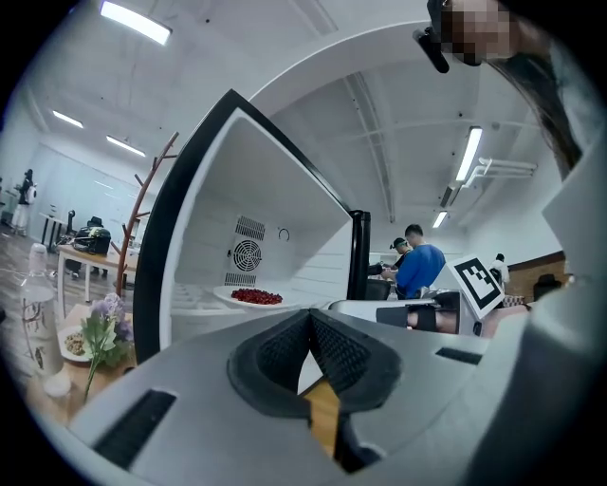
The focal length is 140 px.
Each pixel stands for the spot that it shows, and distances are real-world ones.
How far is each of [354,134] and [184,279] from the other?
2.926m

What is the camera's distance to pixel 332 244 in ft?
1.349

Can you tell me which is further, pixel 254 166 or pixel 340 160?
pixel 340 160

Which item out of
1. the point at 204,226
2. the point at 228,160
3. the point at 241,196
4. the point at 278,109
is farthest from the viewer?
the point at 278,109

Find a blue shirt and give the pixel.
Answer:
[419, 268]

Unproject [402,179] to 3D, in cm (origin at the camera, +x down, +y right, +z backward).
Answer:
(-150.2, 235.6, -289.6)

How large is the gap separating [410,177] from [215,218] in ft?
12.925

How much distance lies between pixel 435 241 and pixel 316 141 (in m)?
5.308

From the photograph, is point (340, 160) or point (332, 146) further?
point (340, 160)

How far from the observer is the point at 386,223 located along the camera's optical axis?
5128 millimetres

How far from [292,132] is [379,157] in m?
1.757

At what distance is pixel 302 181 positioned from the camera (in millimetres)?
254

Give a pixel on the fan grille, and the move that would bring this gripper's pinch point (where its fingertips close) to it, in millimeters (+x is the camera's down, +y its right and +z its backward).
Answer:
[248, 253], offset (-23, -152, -239)

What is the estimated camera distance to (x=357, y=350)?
0.061 metres

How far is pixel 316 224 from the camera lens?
17.10 inches

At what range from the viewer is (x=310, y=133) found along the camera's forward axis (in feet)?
7.315

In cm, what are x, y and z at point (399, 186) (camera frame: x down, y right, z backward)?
(-142.6, 243.1, -313.7)

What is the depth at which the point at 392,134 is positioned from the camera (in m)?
1.881

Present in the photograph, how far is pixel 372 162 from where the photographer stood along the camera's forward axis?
2.636 meters
